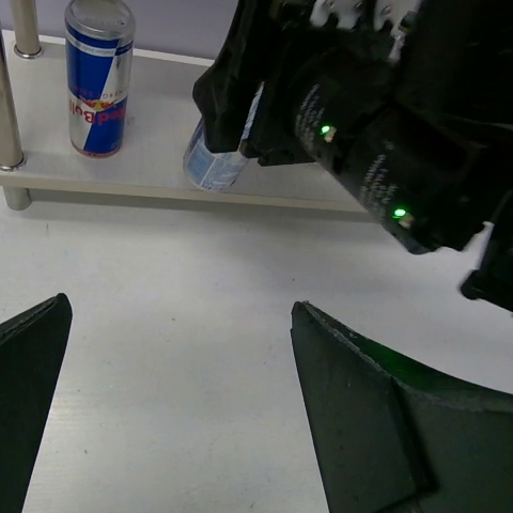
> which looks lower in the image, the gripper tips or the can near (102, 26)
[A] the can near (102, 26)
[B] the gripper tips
B
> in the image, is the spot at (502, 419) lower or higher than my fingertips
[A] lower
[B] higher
A
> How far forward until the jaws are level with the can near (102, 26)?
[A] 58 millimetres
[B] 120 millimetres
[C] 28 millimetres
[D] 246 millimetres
D
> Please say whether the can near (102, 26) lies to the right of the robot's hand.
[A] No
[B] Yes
A
